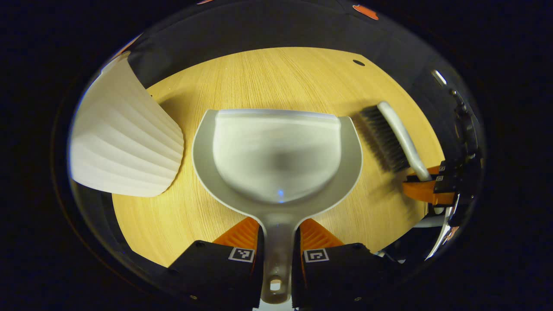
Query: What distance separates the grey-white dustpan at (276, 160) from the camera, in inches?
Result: Roughly 6.4 in
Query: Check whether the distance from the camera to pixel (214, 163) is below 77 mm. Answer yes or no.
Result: No
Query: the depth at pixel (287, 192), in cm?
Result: Roughly 15.1 cm
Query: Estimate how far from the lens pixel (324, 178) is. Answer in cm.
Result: Roughly 15.5 cm
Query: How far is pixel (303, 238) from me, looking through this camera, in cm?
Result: Roughly 8.5 cm
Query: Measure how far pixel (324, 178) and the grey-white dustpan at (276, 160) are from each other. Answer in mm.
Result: Roughly 62 mm
